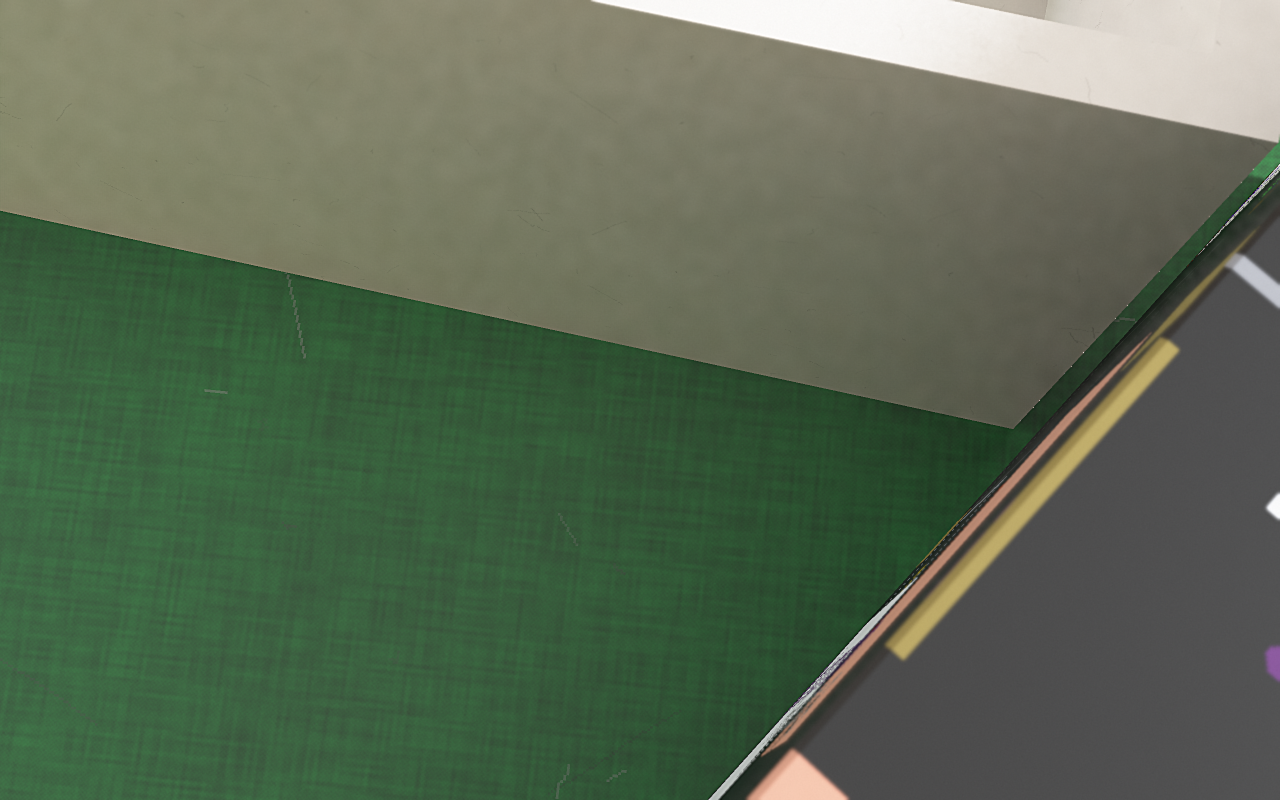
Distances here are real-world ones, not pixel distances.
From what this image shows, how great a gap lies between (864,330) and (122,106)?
13.8 cm

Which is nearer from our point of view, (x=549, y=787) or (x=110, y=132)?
(x=110, y=132)

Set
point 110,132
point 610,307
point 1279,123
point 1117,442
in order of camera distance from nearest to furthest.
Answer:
point 1117,442 → point 1279,123 → point 110,132 → point 610,307

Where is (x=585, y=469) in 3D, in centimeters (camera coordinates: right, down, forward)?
(-1.1, 1.5, 39.9)

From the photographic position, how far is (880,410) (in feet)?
1.317

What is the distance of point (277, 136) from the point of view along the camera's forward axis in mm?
319

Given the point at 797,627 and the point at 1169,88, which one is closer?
the point at 1169,88

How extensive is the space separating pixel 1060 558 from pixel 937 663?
17mm

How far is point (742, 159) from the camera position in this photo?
282 mm

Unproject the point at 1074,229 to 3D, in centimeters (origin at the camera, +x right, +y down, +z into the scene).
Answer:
(6.4, -2.5, 27.9)

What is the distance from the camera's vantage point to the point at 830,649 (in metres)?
0.390

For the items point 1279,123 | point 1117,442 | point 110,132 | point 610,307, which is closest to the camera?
point 1117,442

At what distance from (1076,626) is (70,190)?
25.6 centimetres

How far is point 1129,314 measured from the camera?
0.406 metres

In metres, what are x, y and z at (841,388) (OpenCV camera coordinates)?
(0.042, -0.002, 0.399)

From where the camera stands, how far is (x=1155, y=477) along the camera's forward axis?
0.639ft

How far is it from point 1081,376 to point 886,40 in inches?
7.14

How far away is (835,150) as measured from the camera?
270 millimetres

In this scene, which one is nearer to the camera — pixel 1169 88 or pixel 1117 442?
pixel 1117 442

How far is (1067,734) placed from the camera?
0.620 feet

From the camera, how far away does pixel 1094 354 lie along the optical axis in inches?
15.91

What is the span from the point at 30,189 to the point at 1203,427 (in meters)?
0.269

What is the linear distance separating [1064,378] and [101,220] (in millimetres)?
206
